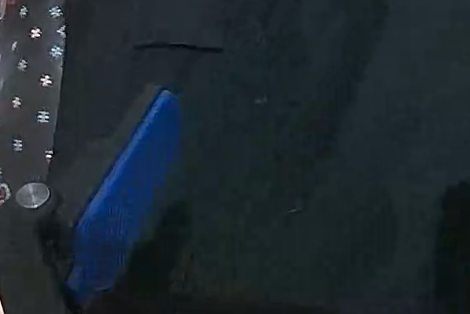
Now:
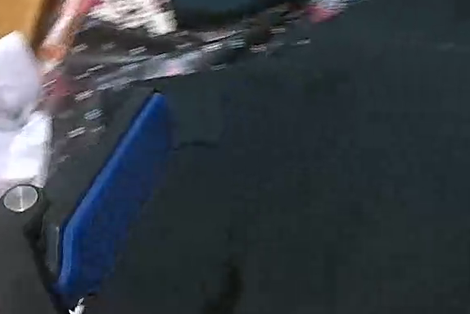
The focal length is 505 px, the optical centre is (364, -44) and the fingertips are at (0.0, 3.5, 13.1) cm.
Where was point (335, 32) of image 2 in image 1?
out of view
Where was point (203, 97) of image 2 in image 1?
[194, 0]
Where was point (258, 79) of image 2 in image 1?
out of view
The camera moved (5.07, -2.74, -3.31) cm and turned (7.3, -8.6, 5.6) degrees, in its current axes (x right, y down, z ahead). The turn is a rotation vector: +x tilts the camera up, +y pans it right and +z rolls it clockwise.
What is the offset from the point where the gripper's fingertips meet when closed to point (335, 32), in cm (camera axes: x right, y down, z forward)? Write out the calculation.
Same point in image 1: out of view, so can't triangulate
Estimated depth ≈ 28.3 cm
Right of the camera = (x − centre x) × depth ÷ focal length = (335 − 364) × 28.3 ÷ 505 = -1.6 cm
Down from the camera = (y − centre y) × depth ÷ focal length = (32 − (-44)) × 28.3 ÷ 505 = 4.3 cm
From the fingertips = (right, down, depth) − fingertips = (-1.6, 4.3, 28.3) − (0.0, 3.5, 13.1) = (-1.6, 0.8, 15.2) cm
Between the fingers? no
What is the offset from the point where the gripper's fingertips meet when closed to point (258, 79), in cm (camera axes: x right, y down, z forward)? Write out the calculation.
Same point in image 1: out of view, so can't triangulate
Estimated depth ≈ 27.8 cm
Right of the camera ≈ -6.1 cm
Down from the camera ≈ 7.0 cm
From the fingertips = (right, down, depth) − fingertips = (-6.1, 7.0, 27.8) − (0.0, 3.5, 13.1) = (-6.1, 3.5, 14.7) cm
Between the fingers? no
